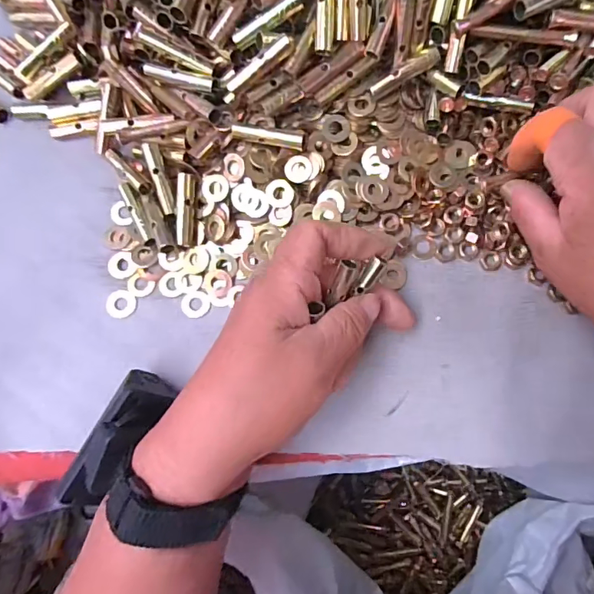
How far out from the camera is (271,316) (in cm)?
20.8

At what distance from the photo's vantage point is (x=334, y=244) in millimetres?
240

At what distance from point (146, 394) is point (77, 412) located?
0.066m

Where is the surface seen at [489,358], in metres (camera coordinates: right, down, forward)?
(0.114, 0.036, 0.253)

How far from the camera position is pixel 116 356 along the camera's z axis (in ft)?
0.963

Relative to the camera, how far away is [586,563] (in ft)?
1.145

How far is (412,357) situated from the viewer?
0.862ft

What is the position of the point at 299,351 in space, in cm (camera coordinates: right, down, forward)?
(0.3, 2.4, 20.5)

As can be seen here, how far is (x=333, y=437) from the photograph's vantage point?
264 millimetres

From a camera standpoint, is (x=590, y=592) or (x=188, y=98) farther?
(x=590, y=592)

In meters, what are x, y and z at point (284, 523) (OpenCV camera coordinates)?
(-0.006, 0.172, 0.351)

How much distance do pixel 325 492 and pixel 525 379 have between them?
0.383 meters

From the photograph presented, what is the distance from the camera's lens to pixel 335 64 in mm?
260

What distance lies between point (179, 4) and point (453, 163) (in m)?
0.179

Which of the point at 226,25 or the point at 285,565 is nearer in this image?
the point at 226,25

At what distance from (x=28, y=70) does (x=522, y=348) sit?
1.139ft

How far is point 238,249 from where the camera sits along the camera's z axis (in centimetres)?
29.3

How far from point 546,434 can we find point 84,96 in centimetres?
36.0

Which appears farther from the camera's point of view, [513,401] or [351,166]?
[351,166]

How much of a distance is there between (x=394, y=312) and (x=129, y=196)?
0.179 meters

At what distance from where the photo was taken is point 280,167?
282 millimetres

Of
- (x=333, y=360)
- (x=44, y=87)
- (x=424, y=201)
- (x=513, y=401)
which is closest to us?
(x=333, y=360)

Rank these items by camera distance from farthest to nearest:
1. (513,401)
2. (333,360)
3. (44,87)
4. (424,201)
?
(44,87)
(424,201)
(513,401)
(333,360)
